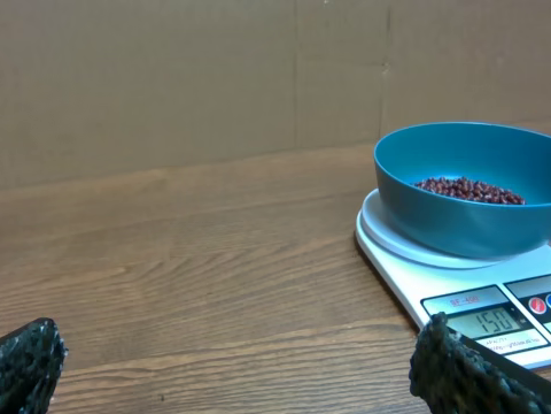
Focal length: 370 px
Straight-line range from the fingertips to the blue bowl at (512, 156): 14.9 inches.
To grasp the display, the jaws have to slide right.
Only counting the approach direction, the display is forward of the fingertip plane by 5.4 inches.
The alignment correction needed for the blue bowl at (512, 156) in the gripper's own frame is 10.2 inches right and 1.6 inches down.
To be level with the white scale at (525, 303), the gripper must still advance 5.9 inches.
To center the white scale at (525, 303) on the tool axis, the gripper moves 8.4 inches right and 4.6 inches down.
